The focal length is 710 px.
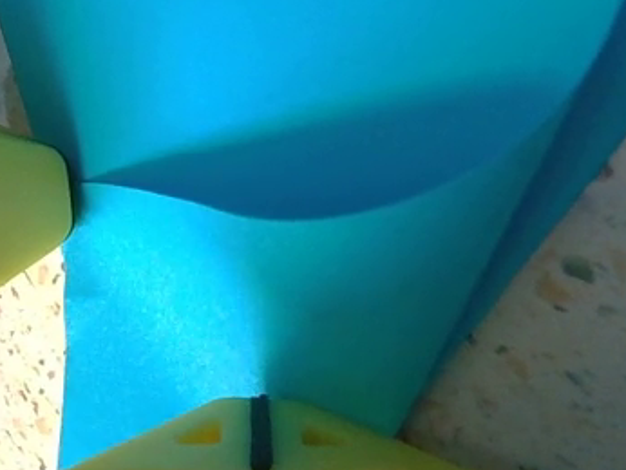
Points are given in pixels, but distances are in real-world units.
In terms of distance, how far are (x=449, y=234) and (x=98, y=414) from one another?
8.0 centimetres

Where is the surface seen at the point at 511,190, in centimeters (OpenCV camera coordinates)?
(1.8, -0.4, 6.7)

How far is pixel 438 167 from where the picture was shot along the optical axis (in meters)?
0.071

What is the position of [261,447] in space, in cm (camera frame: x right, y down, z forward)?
(-0.6, 2.2, 7.7)

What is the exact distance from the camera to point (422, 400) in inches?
3.24

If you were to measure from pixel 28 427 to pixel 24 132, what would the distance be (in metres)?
0.066

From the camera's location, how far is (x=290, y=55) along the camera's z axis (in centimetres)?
7.8

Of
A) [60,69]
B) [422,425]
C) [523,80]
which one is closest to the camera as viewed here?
[523,80]

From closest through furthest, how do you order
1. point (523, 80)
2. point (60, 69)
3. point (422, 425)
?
point (523, 80) < point (422, 425) < point (60, 69)

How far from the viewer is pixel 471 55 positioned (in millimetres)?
65

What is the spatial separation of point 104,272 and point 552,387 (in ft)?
0.228

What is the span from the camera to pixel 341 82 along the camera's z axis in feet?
0.245

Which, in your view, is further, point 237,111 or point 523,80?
point 237,111

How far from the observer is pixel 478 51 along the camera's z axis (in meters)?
0.065

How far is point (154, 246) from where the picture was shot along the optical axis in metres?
0.102

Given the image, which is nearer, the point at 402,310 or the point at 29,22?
the point at 402,310

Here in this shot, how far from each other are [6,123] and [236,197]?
0.186 feet

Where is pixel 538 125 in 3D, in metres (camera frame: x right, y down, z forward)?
(0.020, -0.010, 0.064)

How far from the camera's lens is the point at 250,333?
0.307 feet

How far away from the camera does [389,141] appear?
0.240ft

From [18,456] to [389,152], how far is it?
0.402 feet

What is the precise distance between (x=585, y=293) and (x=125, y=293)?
0.069 meters
